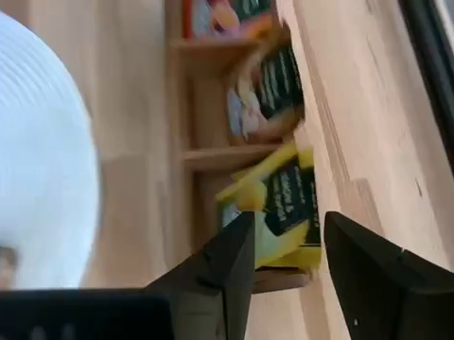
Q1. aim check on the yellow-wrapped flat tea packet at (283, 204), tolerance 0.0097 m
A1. no

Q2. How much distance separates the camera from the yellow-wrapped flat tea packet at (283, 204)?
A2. 0.169 m

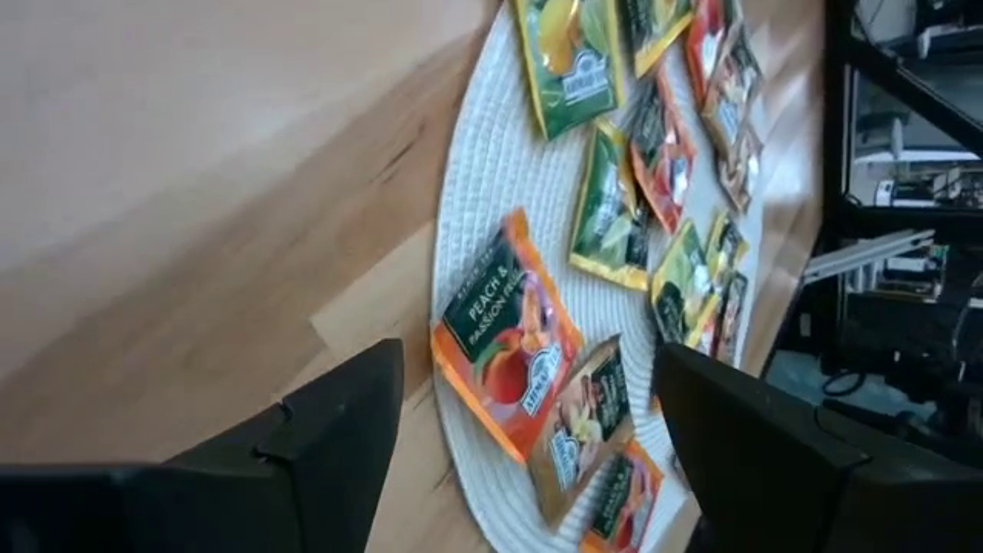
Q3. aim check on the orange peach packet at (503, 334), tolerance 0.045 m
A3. yes

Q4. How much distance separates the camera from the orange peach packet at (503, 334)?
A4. 0.177 m

